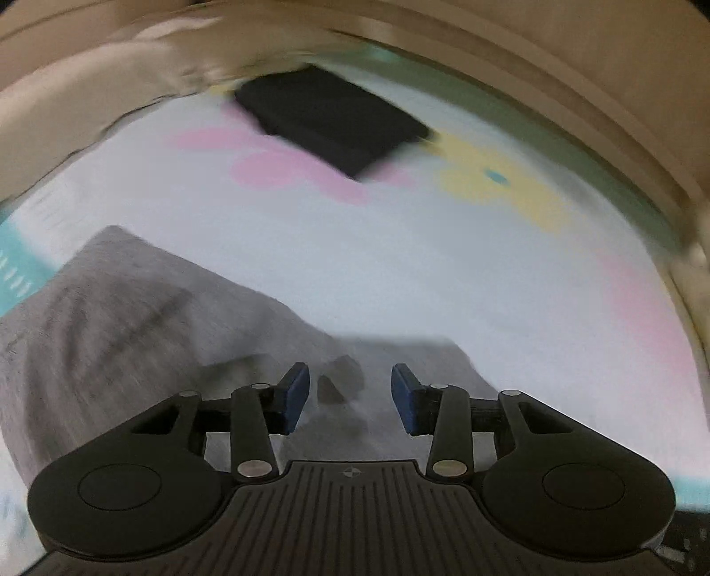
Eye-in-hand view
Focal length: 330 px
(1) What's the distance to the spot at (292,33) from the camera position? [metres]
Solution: approximately 0.564 m
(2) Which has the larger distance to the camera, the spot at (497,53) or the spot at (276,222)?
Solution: the spot at (497,53)
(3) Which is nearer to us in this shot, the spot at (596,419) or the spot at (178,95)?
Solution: the spot at (596,419)
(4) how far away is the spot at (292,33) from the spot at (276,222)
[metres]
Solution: approximately 0.630 m
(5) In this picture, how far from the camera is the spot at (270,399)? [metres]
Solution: approximately 0.100 m
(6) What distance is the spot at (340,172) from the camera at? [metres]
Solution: approximately 0.320 m
